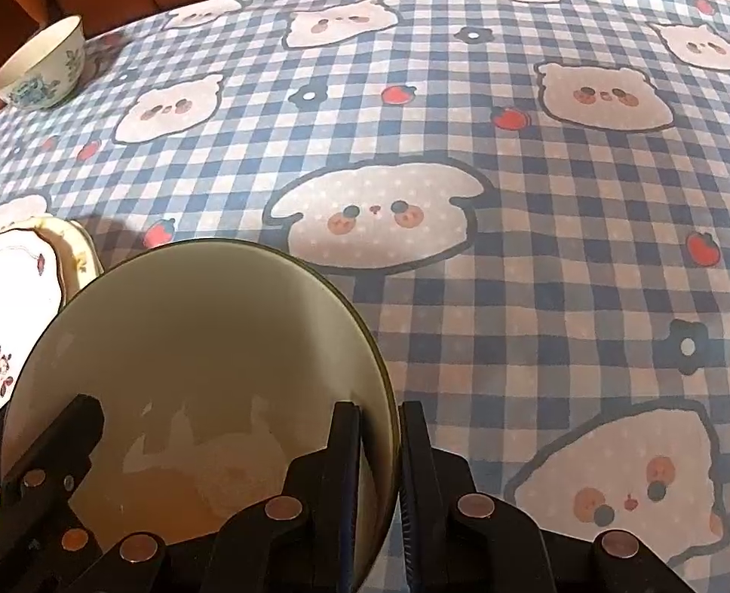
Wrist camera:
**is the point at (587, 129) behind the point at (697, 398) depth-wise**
Yes

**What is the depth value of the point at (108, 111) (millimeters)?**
About 359 mm

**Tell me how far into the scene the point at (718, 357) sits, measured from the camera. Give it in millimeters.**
About 179 mm

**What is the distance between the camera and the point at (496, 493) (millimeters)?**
About 174 mm

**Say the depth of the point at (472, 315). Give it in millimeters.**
About 213 mm

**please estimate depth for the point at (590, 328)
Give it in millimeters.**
About 199 mm

